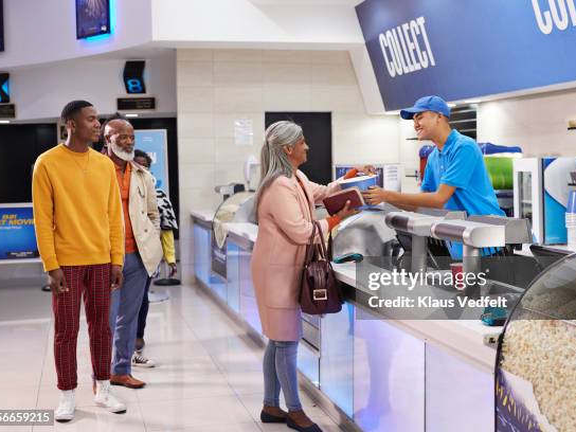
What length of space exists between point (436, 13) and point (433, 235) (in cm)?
427

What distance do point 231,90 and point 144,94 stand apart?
1.98m

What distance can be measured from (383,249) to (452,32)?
330 centimetres

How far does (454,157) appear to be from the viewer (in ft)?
12.1

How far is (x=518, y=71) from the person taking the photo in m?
5.91

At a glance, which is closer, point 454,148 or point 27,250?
point 454,148

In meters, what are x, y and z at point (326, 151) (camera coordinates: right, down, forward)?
(0.49, -0.81, 9.99)

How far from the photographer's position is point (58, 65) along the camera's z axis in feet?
37.4

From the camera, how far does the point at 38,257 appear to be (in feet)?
31.0

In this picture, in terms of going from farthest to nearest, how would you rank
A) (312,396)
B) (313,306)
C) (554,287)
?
(312,396), (313,306), (554,287)

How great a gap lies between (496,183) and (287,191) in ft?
9.33

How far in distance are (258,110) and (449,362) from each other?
7122mm

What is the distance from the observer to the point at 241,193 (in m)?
7.76

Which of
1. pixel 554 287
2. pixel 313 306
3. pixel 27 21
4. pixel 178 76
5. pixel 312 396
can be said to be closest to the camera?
pixel 554 287

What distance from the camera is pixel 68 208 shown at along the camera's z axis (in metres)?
4.04

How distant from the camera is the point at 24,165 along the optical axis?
13.8 meters

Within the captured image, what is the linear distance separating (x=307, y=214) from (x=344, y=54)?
6138mm

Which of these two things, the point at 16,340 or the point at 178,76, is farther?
the point at 178,76

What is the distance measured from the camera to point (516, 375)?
6.99 feet

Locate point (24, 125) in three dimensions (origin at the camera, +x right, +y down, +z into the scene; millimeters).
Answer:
(-4569, -1572, 13697)

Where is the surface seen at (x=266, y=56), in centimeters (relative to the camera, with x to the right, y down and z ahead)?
(-26, -192, 948)

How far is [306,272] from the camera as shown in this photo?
3.67 meters
